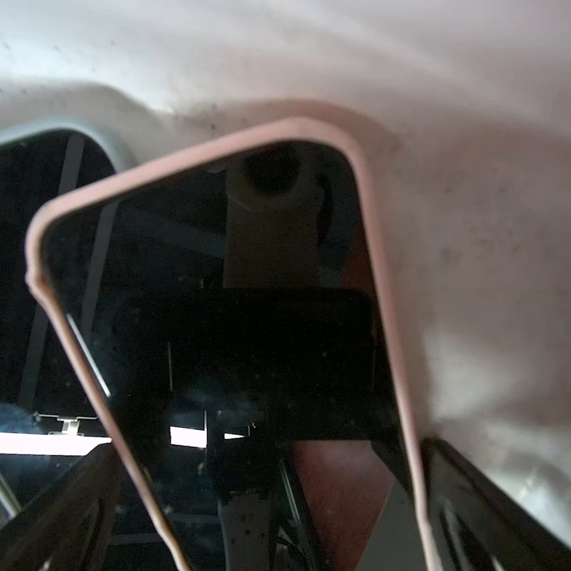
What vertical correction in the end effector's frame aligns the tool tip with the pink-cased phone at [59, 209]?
0.07 metres up
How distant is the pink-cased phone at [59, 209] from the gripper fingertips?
0.08 metres
